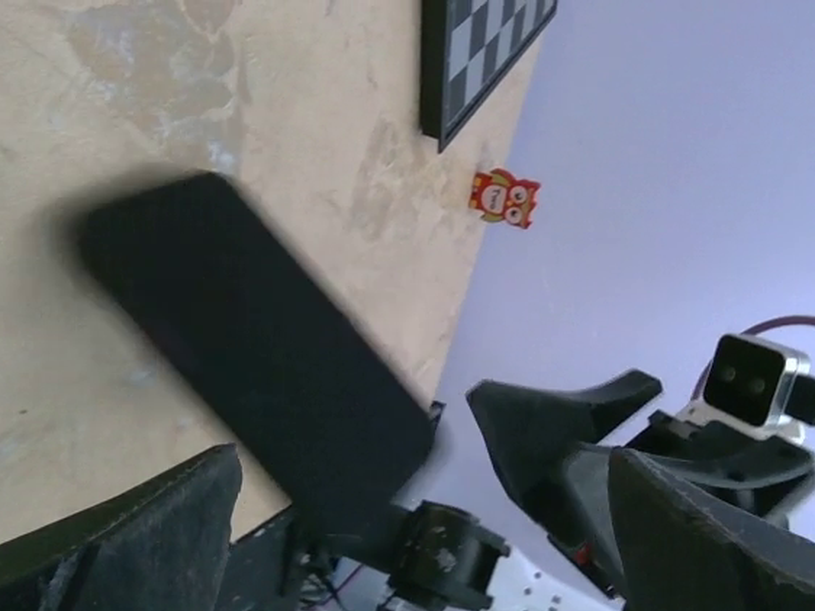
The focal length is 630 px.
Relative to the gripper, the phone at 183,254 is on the left.
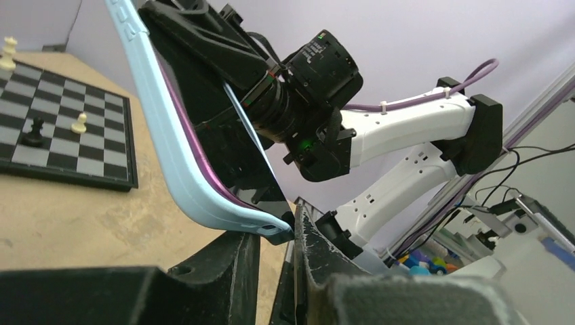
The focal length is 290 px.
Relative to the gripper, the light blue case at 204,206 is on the left.
